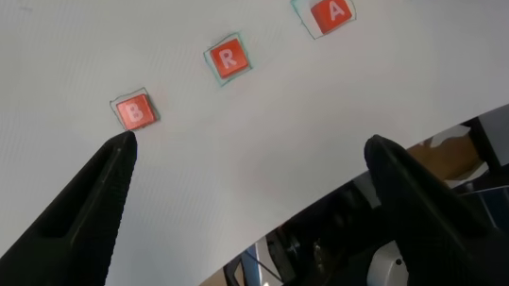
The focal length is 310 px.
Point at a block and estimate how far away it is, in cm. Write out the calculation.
Pixel: (331, 13)
Endpoints: (316, 21), (347, 3)
Span in pixels = √((347 - 316)² + (21 - 3)²) = 36 px
Actual span ≈ 3.5 cm
Depth = focal length · actual span / span in pixels = 310 · 3.5 / 36 = 30.1 cm
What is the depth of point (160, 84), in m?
0.315
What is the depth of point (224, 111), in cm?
32.5
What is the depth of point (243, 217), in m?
0.342
